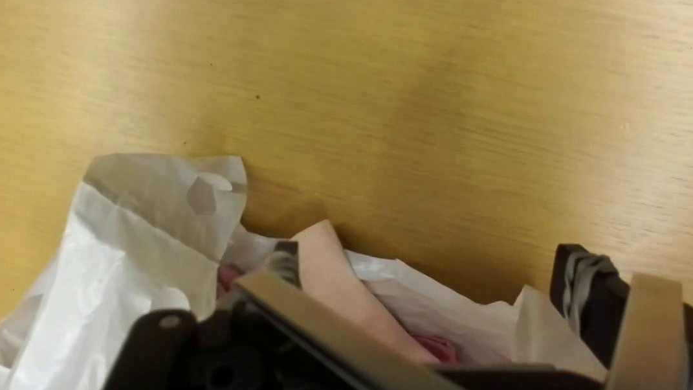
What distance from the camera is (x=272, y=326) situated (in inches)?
4.15

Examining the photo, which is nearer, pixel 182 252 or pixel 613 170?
pixel 182 252

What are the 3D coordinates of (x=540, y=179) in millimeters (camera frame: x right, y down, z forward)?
(105, -9, 259)

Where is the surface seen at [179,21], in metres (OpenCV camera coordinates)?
(-0.098, -0.102, 0.276)

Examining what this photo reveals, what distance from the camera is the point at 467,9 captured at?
238 millimetres

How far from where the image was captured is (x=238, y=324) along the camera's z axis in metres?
0.110

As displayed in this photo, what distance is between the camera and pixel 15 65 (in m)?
0.314

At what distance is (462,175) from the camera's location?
0.269m

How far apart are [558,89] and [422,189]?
8.8cm

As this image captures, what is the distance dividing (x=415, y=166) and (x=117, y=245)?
0.525 feet

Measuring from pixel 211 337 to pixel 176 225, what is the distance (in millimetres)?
126

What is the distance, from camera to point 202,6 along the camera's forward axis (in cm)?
27.0

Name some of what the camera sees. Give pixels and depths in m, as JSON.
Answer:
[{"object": "pale strip", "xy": [336, 275], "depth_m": 0.282}]

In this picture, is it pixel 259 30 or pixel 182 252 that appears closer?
pixel 182 252

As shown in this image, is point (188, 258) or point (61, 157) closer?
point (188, 258)

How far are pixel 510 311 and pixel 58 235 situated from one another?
32.6 cm

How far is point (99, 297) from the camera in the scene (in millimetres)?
190

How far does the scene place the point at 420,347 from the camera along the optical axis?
11.47 inches
